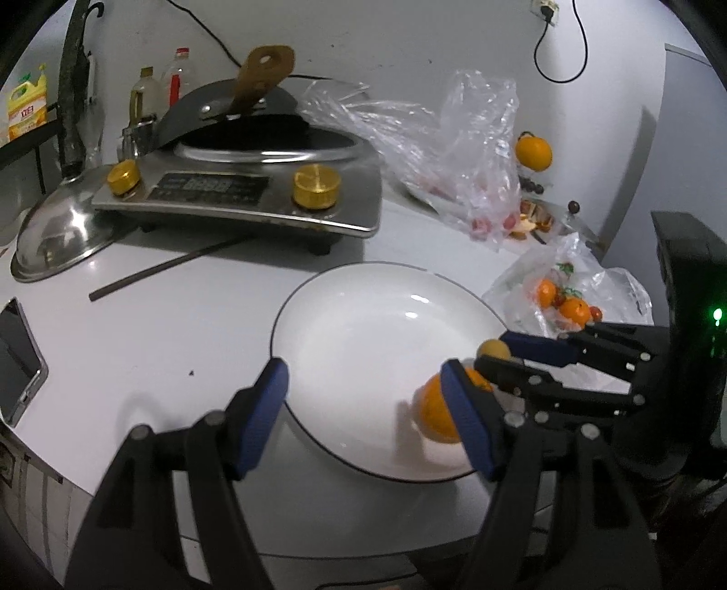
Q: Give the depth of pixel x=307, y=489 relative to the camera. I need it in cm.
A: Approximately 12.2 centimetres.
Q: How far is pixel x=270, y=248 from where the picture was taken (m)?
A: Estimated at 0.285 metres.
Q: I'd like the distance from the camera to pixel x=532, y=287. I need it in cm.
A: It's about 26.9 centimetres away.
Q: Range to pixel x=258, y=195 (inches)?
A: The depth is 8.7 inches.
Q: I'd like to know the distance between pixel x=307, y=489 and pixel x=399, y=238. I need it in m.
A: Approximately 0.304 metres.
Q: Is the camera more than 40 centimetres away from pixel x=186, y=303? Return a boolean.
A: false
